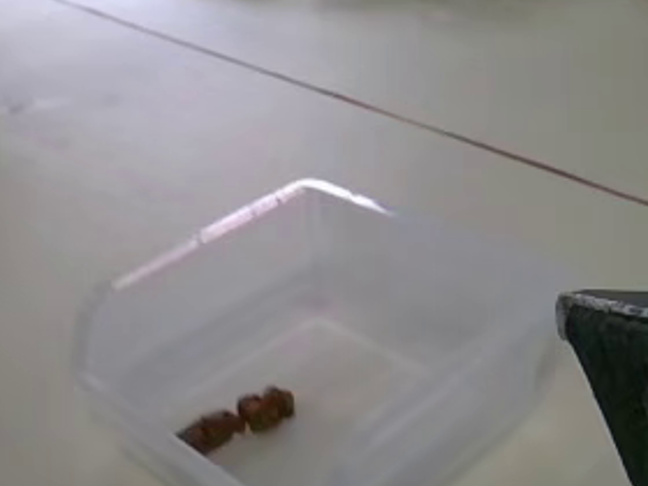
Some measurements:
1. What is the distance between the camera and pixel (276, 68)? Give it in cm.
51.5
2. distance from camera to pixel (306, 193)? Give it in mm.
331
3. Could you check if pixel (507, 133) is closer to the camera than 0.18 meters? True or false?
false
